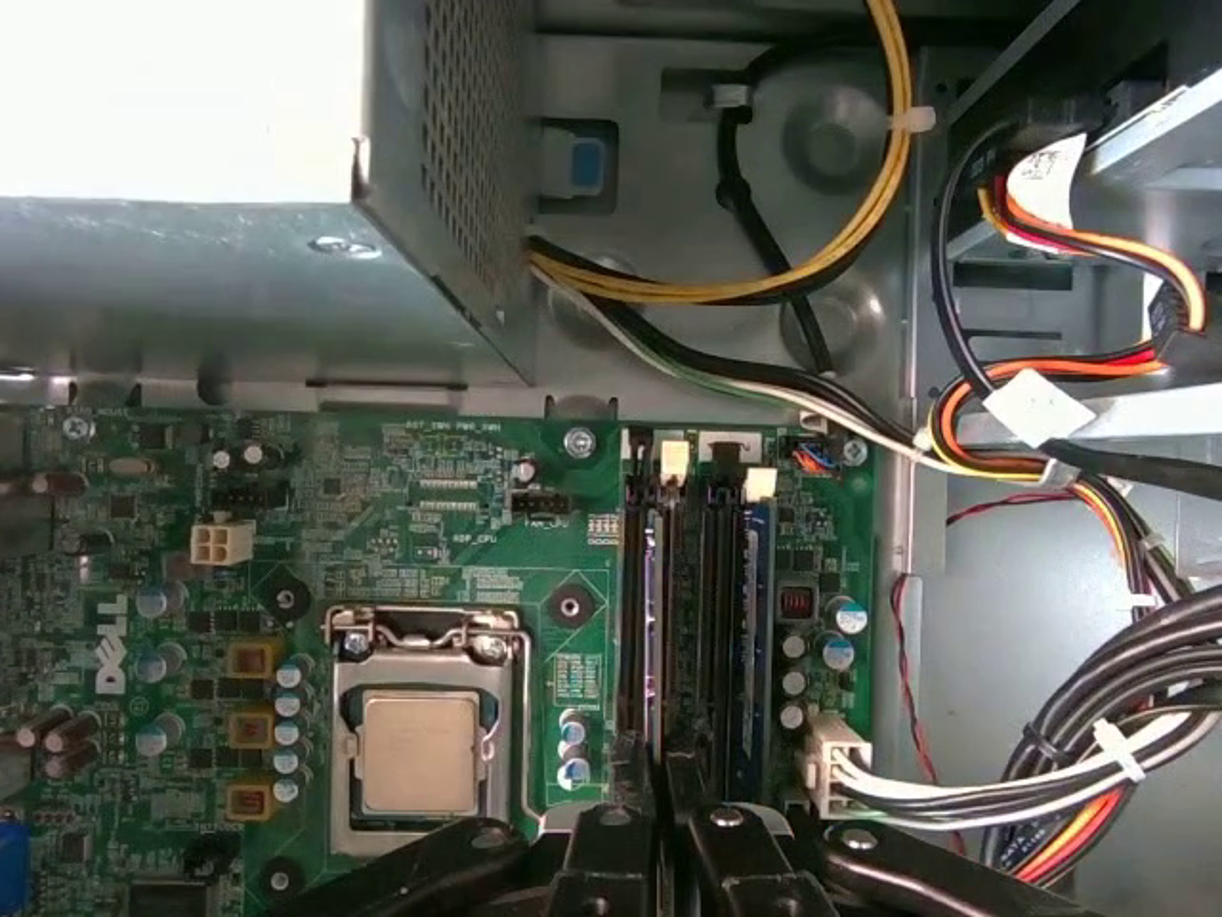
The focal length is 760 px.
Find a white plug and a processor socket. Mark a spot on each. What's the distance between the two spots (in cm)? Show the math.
White plug: at (837, 747), depth ≈ 17.8 cm
Processor socket: at (422, 747), depth ≈ 19.3 cm
Offset in the image plane ≈ 10.2 cm
Depth offset = 19.3 - 17.8 = 1.5 cm
Distance = √(offset in the image plane² + depth offset²) = √(10.2² + 1.5²) = 10.3 cm
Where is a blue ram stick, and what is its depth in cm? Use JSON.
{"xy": [758, 633], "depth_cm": 18.6}
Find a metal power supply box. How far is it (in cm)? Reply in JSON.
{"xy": [193, 251], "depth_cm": 7.4}
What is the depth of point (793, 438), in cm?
19.7
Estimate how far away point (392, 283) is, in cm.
8.6
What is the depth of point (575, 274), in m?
0.182
